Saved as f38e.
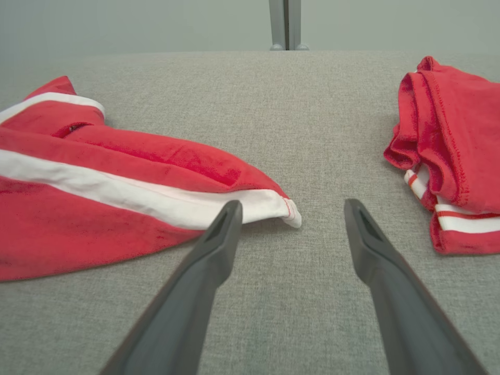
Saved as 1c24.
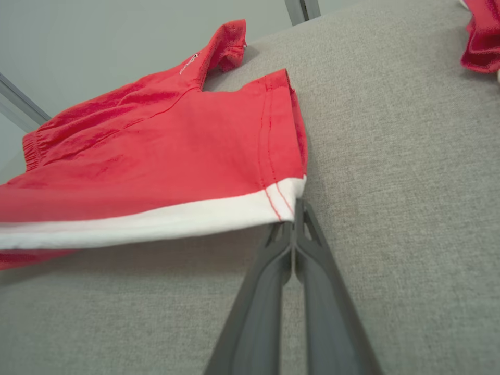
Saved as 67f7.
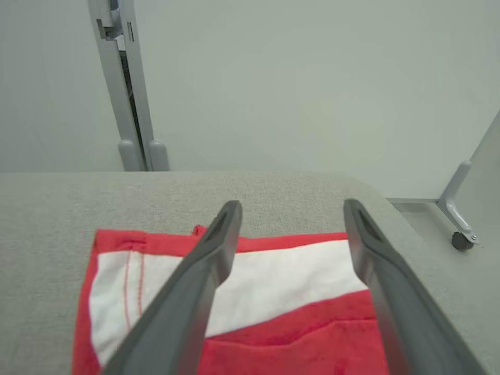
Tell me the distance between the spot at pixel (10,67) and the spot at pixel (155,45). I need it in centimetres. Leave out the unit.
30.4
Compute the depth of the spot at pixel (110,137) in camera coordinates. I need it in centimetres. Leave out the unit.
68.3
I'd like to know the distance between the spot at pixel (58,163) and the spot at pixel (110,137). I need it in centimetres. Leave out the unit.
16.1
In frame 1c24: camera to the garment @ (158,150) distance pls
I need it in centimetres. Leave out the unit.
21.4
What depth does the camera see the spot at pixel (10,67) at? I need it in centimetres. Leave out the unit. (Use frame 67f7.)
56.8
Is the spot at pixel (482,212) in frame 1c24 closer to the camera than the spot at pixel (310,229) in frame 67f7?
yes
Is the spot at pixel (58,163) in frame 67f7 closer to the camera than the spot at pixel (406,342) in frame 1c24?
no
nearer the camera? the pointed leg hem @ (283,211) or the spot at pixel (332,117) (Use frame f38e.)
pointed leg hem @ (283,211)
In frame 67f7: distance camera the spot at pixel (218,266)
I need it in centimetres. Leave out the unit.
8.5
